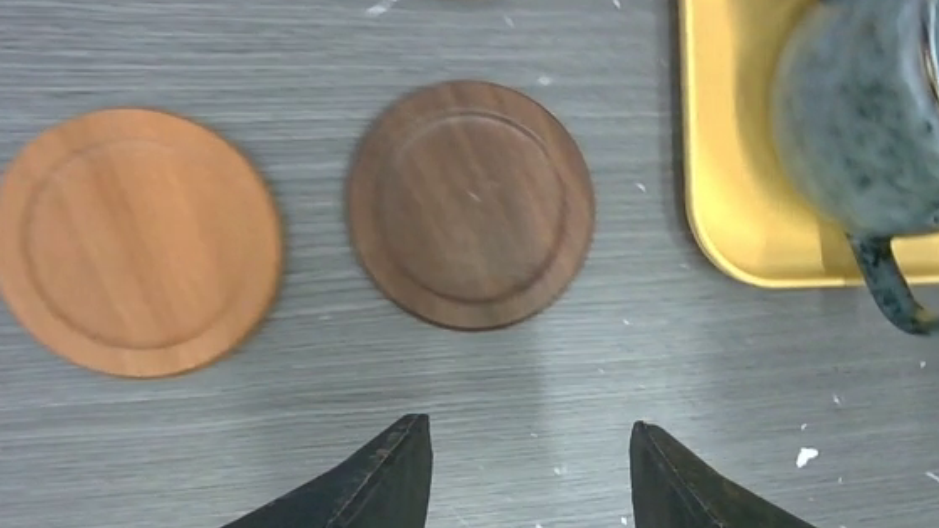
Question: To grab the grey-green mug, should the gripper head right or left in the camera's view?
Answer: right

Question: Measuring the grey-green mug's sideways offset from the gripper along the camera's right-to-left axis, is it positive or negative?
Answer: negative

